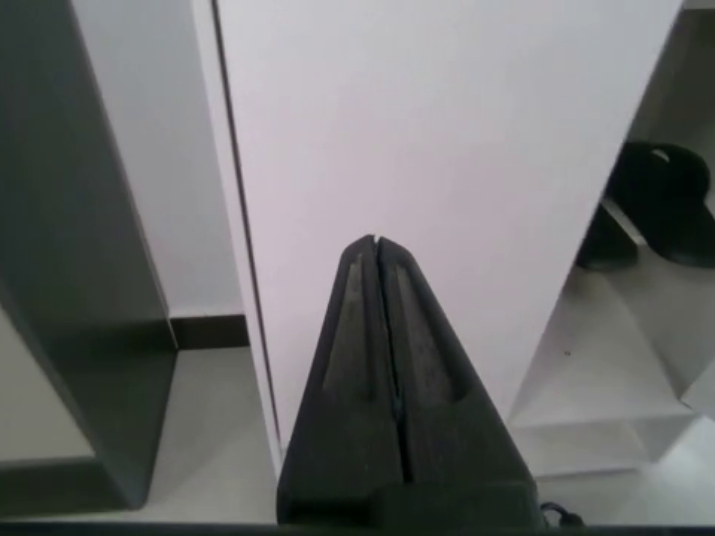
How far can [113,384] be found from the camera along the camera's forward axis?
0.50m

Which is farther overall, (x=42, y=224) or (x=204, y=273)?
(x=204, y=273)

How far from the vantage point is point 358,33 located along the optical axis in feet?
0.80

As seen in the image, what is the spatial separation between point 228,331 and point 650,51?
62.3 cm

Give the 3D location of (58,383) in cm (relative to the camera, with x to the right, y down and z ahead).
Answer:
(-25.4, 9.8, 39.9)

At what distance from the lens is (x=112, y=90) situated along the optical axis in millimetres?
487

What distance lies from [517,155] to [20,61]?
14.39 inches

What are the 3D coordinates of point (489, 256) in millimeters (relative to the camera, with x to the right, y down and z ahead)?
(93, -8, 349)

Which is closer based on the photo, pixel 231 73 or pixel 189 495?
pixel 231 73

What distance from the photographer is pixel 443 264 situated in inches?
13.74

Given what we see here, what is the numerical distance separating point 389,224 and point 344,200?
0.116 feet

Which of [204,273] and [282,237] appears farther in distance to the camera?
[204,273]

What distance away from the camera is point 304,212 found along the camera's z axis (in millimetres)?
307

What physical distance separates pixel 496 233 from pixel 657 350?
39.0 centimetres

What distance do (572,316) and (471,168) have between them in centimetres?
41.8

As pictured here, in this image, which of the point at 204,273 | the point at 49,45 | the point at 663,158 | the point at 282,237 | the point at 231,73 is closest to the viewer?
the point at 231,73

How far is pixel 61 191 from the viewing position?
1.349ft

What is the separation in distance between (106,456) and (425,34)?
19.03 inches

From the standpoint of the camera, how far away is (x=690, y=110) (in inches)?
21.23

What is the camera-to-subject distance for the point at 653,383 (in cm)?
57.1

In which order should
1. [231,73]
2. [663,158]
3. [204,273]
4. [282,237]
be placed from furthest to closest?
[204,273] → [663,158] → [282,237] → [231,73]

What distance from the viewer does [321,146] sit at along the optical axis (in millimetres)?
280

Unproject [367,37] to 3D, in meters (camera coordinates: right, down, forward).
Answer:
(0.005, -0.116, 0.245)
